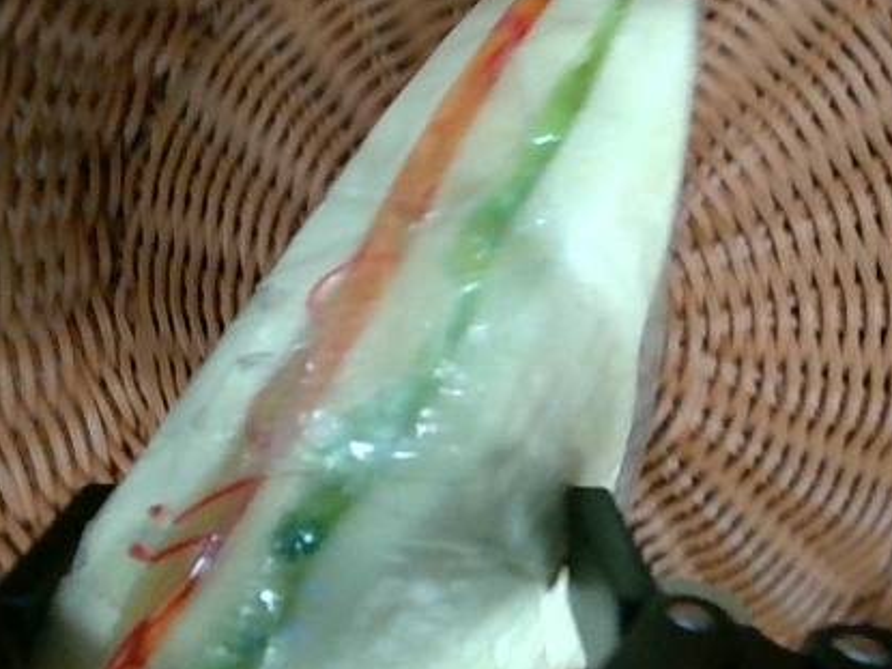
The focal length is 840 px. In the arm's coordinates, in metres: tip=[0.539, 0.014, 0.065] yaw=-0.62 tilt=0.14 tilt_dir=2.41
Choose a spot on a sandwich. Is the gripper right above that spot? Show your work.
Sandwich: at (409, 401)
Spot straight below the gripper: (352, 506)
Gap right in the image ≈ 0.015 m
Gap up in the image ≈ 0.030 m
Image right, in the arm's axes = (cos(yaw), sin(yaw)) = (cos(-0.62), sin(-0.62)) = (0.814, -0.581)
Image up, in the arm's axes = (-sin(yaw), cos(yaw)) = (0.581, 0.814)
Move = gap right · image right + gap up · image up = 0.015 · (0.814, -0.581) + 0.030 · (0.581, 0.814) = (0.030, 0.016) m
Target = tip + move = (0.539, 0.014) + (0.030, 0.016) = (0.569, 0.030) m
Length of the move = √(0.030² + 0.016²) = 0.034 m
Lined up (within 0.02 m)? 0.034 ≥ 0.02, so no
